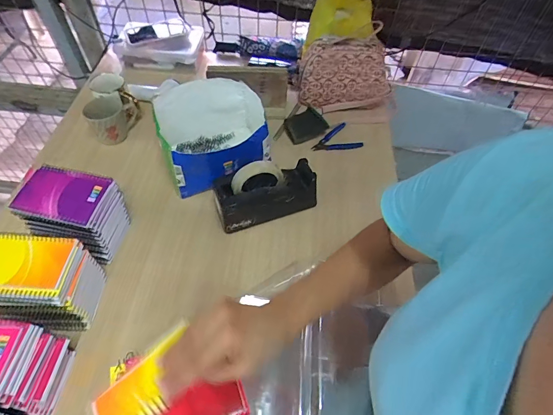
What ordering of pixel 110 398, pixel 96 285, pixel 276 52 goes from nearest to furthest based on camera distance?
1. pixel 110 398
2. pixel 96 285
3. pixel 276 52

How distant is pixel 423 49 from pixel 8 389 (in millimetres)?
1358

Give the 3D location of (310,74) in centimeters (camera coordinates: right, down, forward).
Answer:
(9.1, -35.2, 93.5)

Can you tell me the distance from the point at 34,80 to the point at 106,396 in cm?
133.2

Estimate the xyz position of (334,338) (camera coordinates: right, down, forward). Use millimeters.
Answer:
(103, 229, 618)

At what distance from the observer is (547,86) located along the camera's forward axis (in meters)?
1.296

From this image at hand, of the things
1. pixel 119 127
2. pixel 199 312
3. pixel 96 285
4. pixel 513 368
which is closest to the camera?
pixel 513 368

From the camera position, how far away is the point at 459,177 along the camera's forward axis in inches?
10.31

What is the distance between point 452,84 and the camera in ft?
4.266

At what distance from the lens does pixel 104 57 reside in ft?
3.719

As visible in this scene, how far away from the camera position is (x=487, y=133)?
4.346ft

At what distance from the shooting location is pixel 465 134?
52.45 inches

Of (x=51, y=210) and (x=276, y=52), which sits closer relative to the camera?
(x=51, y=210)

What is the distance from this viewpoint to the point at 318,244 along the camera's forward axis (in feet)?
2.515

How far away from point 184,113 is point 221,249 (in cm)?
37.0

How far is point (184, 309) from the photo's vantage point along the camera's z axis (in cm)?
63.1

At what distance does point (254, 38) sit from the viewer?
115.9cm

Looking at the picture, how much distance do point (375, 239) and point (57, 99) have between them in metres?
1.380

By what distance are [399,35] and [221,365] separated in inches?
45.94

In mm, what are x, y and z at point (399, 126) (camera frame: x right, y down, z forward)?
(451, -299, 1294)

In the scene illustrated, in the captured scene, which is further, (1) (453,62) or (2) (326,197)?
(1) (453,62)

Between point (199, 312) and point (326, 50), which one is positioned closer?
point (199, 312)

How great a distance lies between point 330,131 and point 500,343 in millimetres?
762
